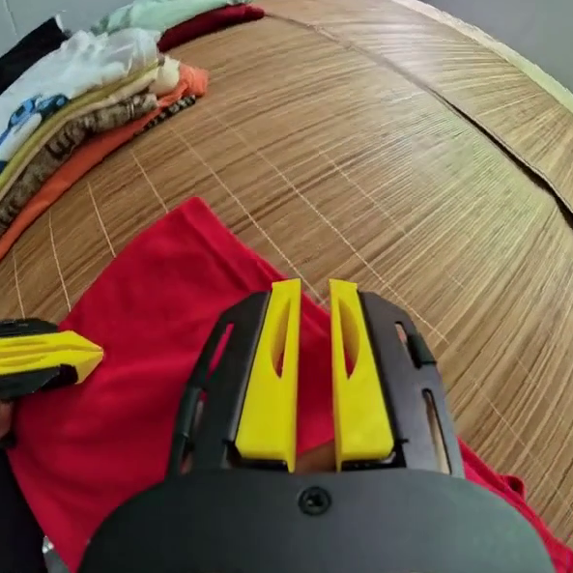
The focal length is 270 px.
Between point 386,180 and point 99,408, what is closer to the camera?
point 99,408

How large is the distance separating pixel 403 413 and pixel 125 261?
239 millimetres

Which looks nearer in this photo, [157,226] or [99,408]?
[99,408]

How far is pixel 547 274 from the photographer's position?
0.218 metres

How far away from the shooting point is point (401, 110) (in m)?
0.311

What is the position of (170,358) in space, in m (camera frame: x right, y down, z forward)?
(-0.087, 0.052, 0.187)

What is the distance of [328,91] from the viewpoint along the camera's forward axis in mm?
329

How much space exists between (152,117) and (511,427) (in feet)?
1.781

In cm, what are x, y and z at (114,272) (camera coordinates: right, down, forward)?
(-15.3, -1.4, 21.5)

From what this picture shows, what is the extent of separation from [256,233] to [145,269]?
0.102 metres

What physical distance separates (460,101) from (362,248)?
0.366 meters

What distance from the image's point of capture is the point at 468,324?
20.4 cm

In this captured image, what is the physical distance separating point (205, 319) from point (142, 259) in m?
0.081

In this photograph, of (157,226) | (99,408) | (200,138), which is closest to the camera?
(99,408)

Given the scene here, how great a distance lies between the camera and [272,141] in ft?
0.947

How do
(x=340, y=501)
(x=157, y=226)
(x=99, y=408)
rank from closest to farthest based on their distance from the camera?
(x=340, y=501)
(x=99, y=408)
(x=157, y=226)

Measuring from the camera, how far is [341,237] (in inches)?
9.40

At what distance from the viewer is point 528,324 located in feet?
0.655

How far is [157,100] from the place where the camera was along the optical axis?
28.4 centimetres

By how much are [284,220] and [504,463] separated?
306 mm

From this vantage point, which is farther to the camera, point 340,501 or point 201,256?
point 201,256

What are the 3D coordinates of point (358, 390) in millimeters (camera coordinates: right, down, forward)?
(20, 29, 70)

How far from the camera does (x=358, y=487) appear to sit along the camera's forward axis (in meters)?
0.044
